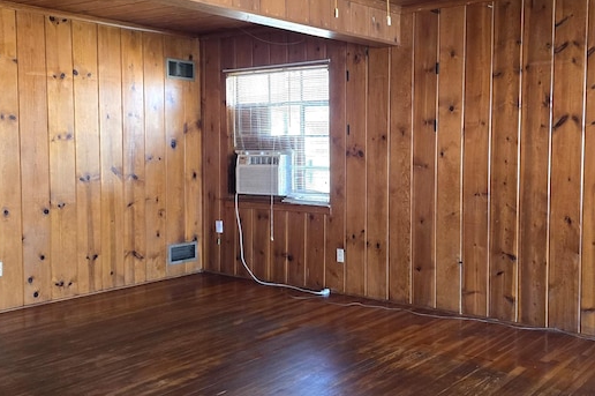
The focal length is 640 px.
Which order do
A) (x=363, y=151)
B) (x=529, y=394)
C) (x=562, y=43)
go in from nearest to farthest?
(x=529, y=394) → (x=562, y=43) → (x=363, y=151)

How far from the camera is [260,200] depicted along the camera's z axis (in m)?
5.99

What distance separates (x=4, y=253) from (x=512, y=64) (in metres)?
3.98

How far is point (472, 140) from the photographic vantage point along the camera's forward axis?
4.74m

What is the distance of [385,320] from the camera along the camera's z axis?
15.3ft

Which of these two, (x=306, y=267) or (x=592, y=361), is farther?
(x=306, y=267)

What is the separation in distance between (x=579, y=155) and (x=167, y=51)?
12.1 ft

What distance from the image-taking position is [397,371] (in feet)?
11.9

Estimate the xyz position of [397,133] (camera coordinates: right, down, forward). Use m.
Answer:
(0.79, -0.51, 5.12)

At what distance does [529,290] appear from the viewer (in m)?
4.54

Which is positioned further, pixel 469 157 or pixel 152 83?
pixel 152 83

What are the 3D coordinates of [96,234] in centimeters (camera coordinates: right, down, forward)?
(-173, 32, 549)

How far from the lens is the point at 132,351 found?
396cm

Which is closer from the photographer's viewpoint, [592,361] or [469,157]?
[592,361]

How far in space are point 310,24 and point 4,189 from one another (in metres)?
2.62

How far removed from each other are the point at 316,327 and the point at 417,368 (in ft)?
3.32

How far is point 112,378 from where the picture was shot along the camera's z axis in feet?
11.5

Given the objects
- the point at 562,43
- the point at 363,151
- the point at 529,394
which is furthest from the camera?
the point at 363,151

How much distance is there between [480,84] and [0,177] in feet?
11.9

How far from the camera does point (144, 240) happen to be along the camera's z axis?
5886 mm

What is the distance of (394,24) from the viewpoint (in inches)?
197

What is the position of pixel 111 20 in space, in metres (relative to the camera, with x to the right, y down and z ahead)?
(-1.58, -1.50, 5.41)

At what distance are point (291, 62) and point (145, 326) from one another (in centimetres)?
259
